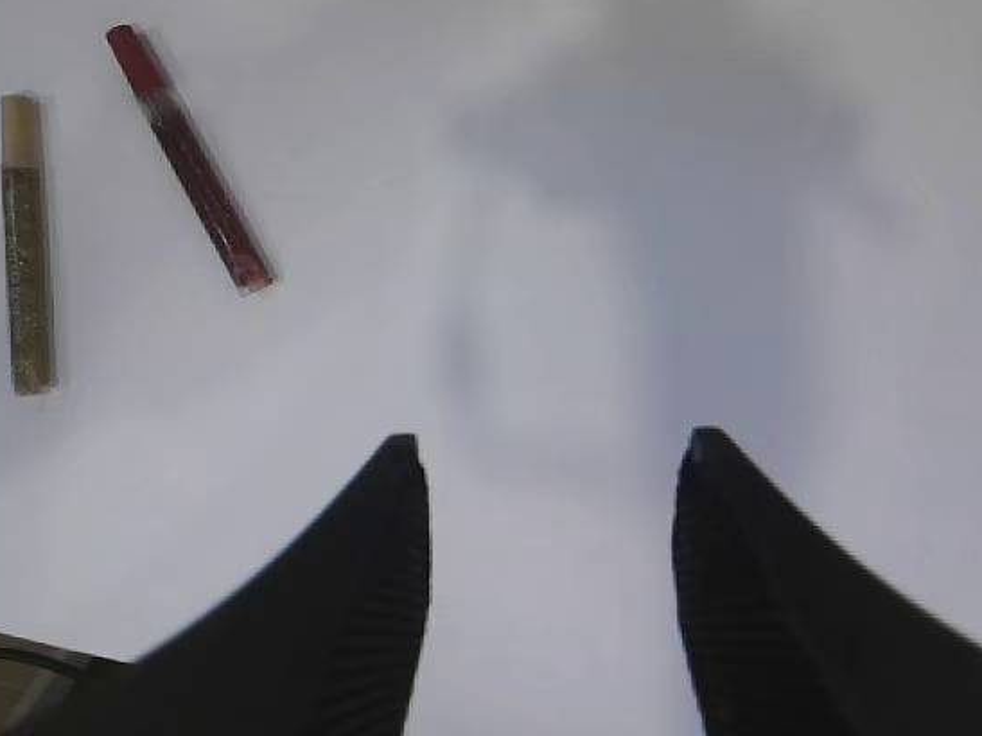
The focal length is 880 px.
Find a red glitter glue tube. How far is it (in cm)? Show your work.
Position in the image: (214, 205)
Edges: (119, 27), (259, 289)
Span in the image = sqrt((259 - 119)^2 + (289 - 27)^2) = 297 px
Real span ≈ 13.0 cm
Depth = focal length * real span / span in the image = 880 * 13.0 / 297 = 38.5 cm
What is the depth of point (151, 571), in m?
0.380
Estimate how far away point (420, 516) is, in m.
0.111
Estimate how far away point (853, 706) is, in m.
0.062
